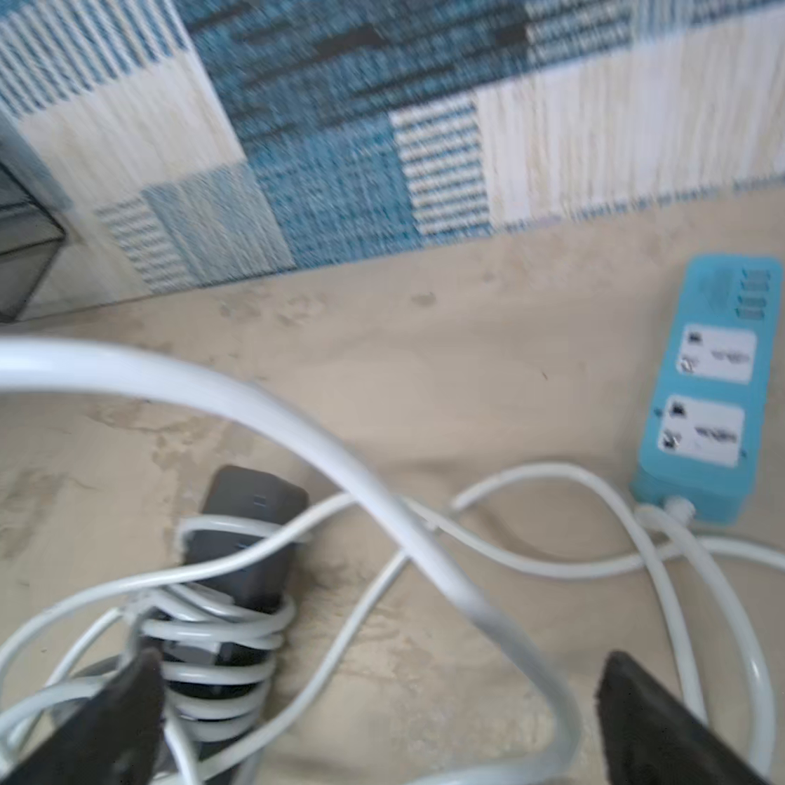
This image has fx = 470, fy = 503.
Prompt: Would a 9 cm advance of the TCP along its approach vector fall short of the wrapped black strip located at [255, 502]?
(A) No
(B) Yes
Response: (B)

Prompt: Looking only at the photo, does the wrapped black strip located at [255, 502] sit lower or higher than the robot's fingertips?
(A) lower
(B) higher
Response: (B)

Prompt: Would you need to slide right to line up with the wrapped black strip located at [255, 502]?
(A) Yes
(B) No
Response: (B)

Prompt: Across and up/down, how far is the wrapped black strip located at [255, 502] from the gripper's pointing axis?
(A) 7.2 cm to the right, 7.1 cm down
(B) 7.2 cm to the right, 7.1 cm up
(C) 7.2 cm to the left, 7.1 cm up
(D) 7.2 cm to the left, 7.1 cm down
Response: (D)

